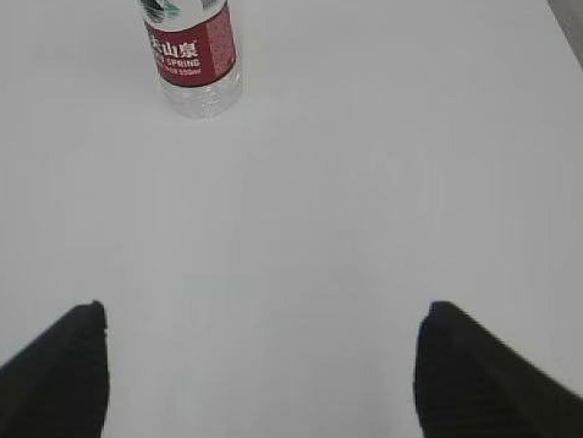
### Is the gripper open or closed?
The gripper is open, with its two fingers spread wide apart.

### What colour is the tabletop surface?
Light grey or white

### The spot at pixel [502, 295] or the spot at pixel [273, 93], farther from camera?
spot at pixel [273, 93]

### depth from camera for the bottle at [183, 26]
(in mm) A rough figure will do.
374

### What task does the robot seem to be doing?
Reaching to pick up a water bottle

